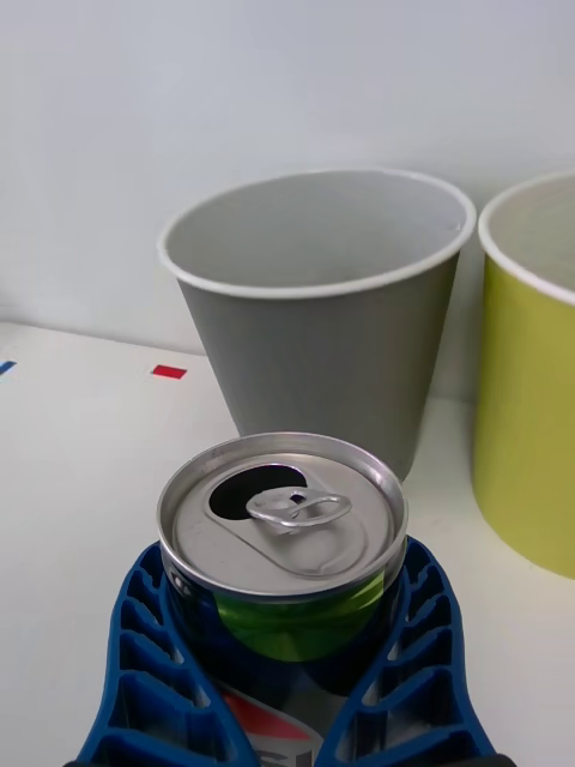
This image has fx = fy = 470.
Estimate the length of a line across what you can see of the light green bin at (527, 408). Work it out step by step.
Physical span: about 26.5 cm
Edges: (523, 183), (523, 555)
Apparent span = 555 - 183 = 372 px
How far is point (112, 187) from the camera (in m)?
0.498
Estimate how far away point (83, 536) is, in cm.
41.5
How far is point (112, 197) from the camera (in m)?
0.506
